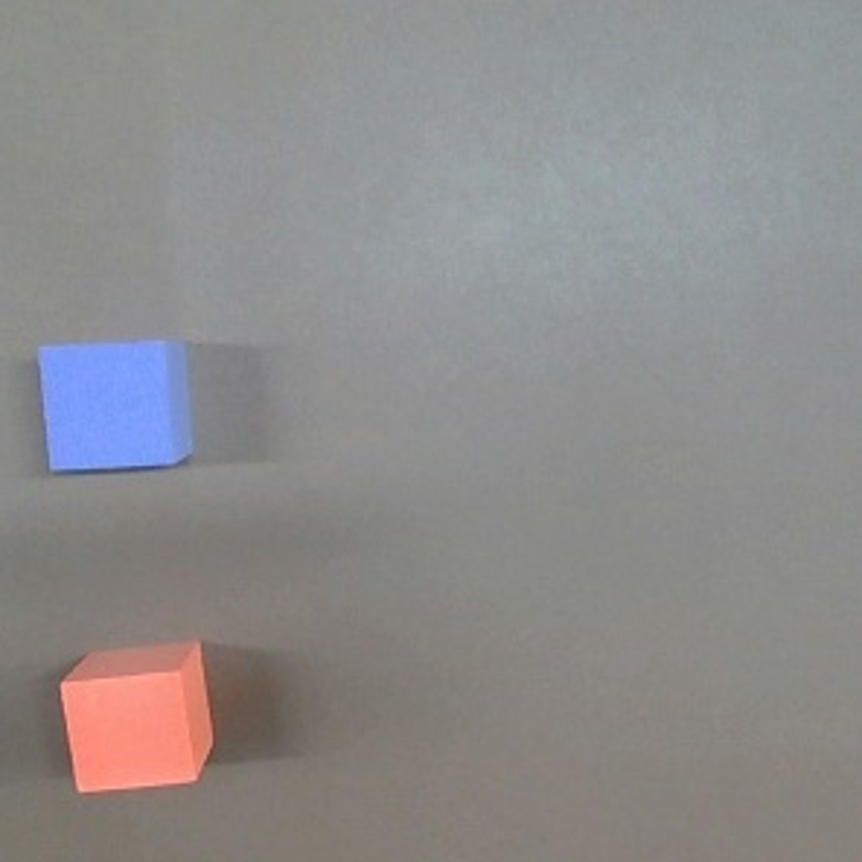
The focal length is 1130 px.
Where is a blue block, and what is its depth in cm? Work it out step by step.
Location: (115, 394)
Edge pixels: (44, 409), (187, 401)
Apparent span = √((187 − 44)² + (409 − 401)²) = 143 px
True span ≈ 6.8 cm
Distance = focal length × true span / apparent span = 1130 × 6.8 / 143 = 53.7 cm
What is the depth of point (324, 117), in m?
0.581
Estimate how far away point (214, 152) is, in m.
0.582
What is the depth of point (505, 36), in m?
0.577
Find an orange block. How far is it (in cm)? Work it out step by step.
Location: (138, 729)
Edge pixels: (130, 650), (144, 786)
Apparent span = √((144 − 130)² + (786 − 650)²) = 137 px
True span ≈ 7.2 cm
Distance = focal length × true span / apparent span = 1130 × 7.2 / 137 = 59.4 cm
